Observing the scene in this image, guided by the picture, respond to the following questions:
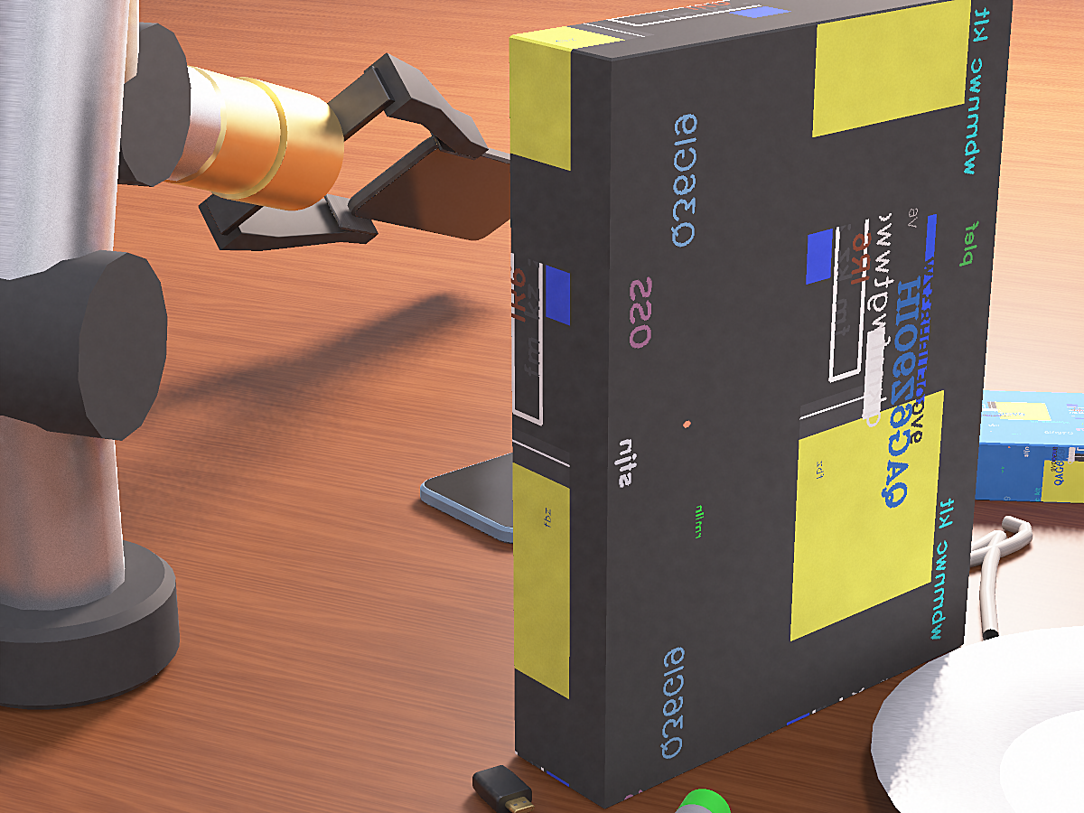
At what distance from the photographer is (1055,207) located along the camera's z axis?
1.49 m

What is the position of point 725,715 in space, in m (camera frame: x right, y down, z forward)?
(0.068, 0.114, 0.782)

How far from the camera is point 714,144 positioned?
2.283 ft

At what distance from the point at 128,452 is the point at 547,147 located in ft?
1.46

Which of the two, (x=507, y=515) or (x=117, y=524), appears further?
(x=507, y=515)

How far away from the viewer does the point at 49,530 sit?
0.81 metres

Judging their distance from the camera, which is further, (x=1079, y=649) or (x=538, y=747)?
(x=1079, y=649)

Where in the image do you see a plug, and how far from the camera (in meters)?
[503, 790], 0.751 meters

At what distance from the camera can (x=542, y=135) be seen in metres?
0.69

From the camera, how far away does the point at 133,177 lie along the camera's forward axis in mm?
929

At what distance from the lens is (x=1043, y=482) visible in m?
1.00

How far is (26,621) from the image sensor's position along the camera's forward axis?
2.677 ft

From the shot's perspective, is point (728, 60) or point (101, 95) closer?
point (728, 60)

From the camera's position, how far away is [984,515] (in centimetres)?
99.3

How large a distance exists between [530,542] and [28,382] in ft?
0.64

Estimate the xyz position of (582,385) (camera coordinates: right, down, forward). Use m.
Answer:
(0.013, -0.007, 0.706)

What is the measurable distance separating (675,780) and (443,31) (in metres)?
1.43

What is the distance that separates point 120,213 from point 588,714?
83.5 cm
